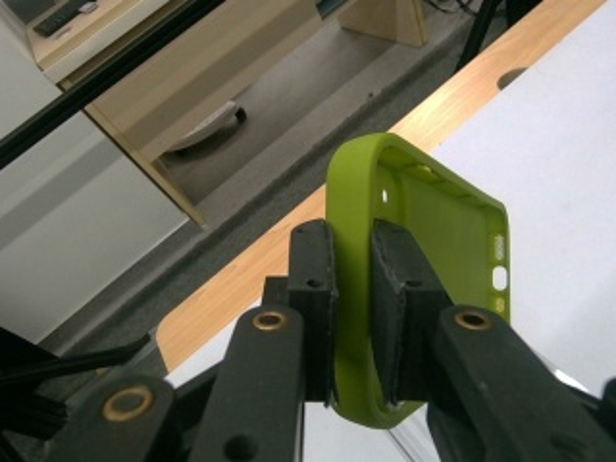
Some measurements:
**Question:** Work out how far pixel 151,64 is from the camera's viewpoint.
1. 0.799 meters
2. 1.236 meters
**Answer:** 2.

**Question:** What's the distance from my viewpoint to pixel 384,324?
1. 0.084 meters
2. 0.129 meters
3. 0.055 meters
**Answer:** 1.

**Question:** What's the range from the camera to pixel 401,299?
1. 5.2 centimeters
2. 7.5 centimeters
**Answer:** 2.

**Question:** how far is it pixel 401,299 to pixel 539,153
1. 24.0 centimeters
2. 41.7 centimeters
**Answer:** 2.

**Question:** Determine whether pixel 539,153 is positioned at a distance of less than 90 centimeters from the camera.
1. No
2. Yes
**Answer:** 2.

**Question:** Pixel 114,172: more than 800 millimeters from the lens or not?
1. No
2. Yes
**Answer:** 2.

